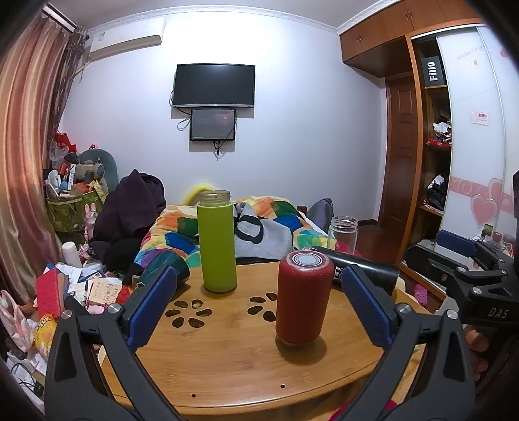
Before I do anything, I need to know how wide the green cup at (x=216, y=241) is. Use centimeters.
I'd say 6.1 cm.
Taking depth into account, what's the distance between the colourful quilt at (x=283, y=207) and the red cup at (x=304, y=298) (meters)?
I'd say 0.908 m.
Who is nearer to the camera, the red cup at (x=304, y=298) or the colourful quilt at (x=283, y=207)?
Closer: the red cup
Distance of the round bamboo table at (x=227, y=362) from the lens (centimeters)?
18.9 cm, roughly.
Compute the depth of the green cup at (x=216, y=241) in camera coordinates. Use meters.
I'd say 0.321 m.
